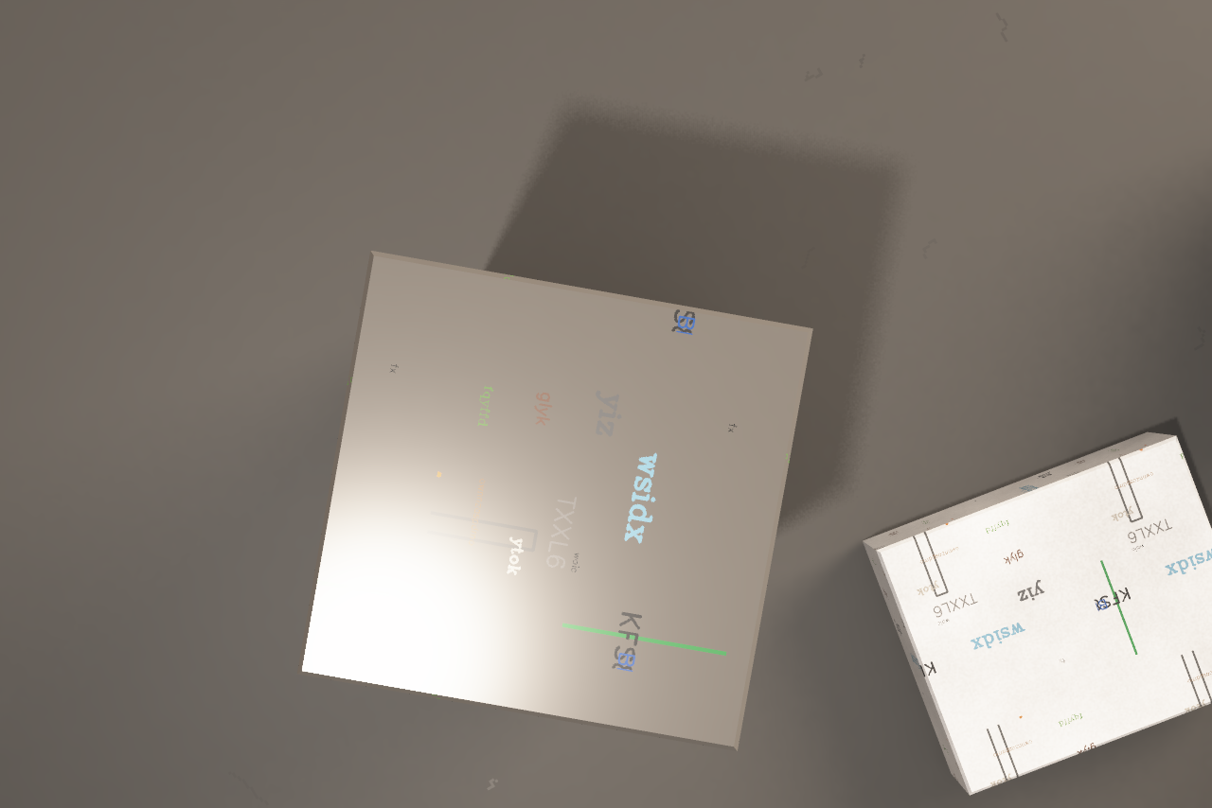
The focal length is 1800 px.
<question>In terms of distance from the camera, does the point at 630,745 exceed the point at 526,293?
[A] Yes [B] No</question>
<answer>A</answer>
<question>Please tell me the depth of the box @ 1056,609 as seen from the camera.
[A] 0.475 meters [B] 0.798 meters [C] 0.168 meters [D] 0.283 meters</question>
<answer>A</answer>
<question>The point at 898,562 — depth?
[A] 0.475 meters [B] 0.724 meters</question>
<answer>A</answer>
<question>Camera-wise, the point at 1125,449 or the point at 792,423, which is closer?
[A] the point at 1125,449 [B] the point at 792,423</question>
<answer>B</answer>
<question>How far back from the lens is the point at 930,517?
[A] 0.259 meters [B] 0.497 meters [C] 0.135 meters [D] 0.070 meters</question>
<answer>B</answer>
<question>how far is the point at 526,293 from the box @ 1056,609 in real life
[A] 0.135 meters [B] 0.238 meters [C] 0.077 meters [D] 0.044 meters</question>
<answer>B</answer>
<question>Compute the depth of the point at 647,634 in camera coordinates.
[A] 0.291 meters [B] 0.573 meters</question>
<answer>A</answer>
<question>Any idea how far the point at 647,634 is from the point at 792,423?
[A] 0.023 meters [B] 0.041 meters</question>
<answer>B</answer>
